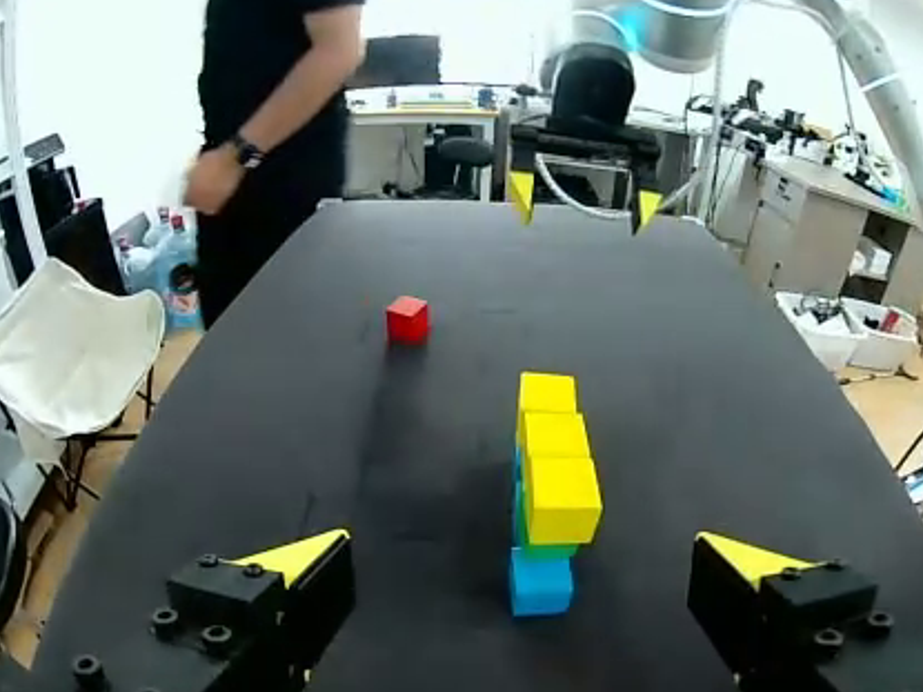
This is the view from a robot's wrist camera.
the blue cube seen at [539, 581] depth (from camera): 8.9 in
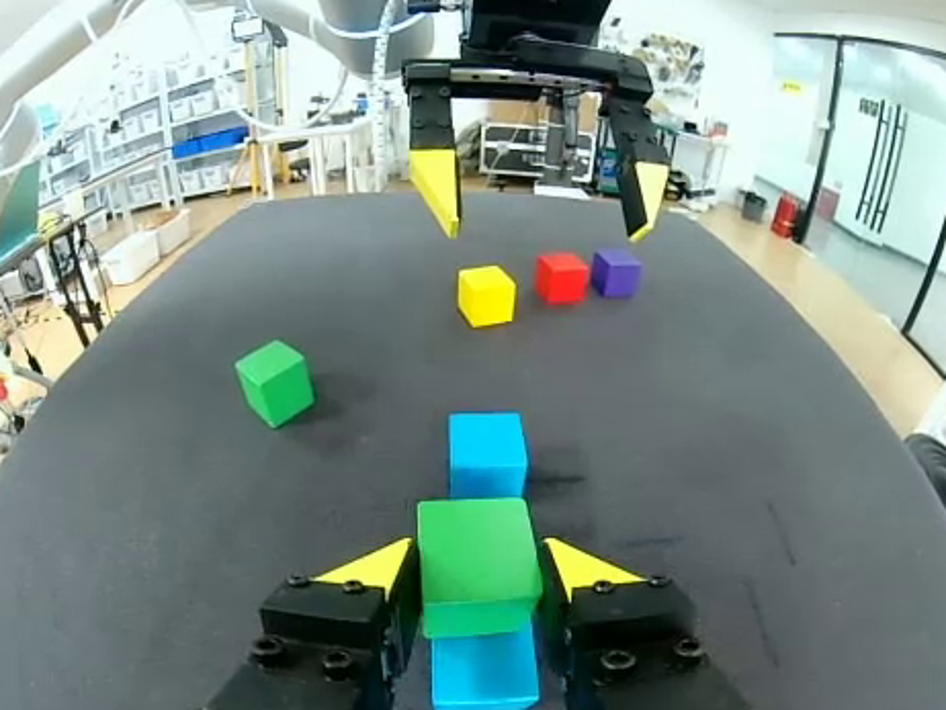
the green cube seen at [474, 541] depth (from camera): 3.9 in
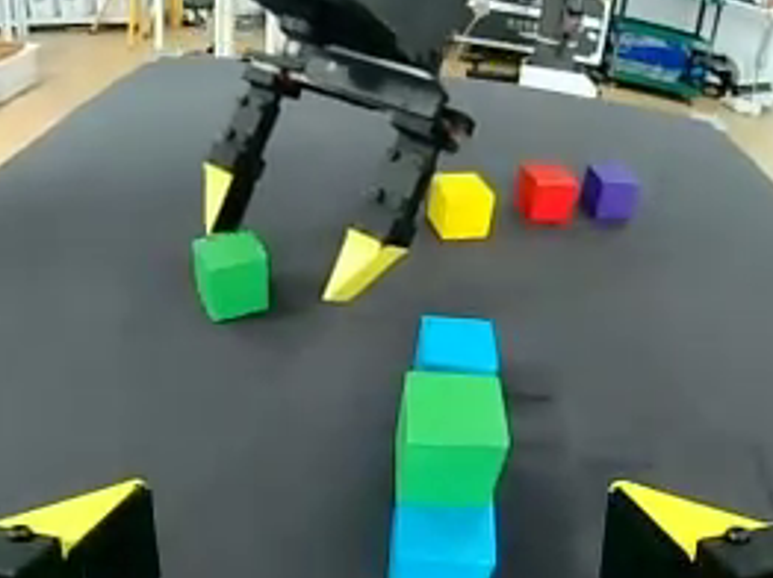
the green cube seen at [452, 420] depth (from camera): 6.9 in
